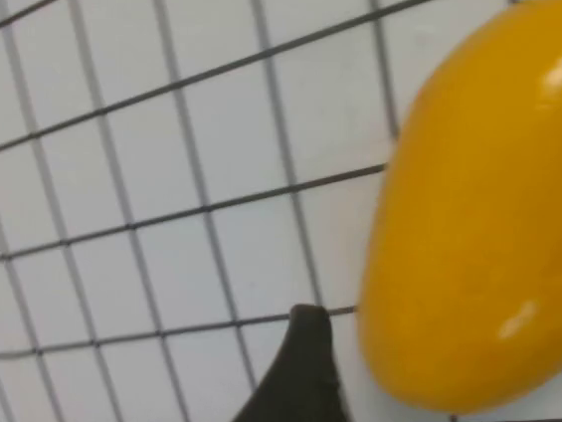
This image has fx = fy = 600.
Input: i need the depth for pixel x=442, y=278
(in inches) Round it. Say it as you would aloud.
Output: six inches
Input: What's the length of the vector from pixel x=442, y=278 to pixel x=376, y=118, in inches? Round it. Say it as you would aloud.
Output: three inches
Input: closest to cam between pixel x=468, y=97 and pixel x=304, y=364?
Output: pixel x=304, y=364
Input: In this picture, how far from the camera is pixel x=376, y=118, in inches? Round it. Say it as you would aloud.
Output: eight inches
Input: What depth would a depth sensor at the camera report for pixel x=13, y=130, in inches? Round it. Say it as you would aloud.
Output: eleven inches
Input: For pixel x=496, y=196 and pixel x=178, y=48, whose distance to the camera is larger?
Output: pixel x=178, y=48
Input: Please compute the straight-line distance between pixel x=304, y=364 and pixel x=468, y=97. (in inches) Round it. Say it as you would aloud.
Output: three inches
